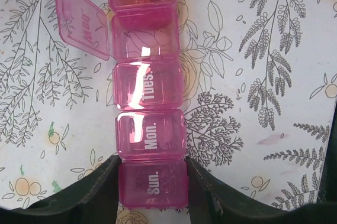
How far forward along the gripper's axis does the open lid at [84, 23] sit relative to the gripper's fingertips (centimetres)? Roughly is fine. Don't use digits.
Four centimetres
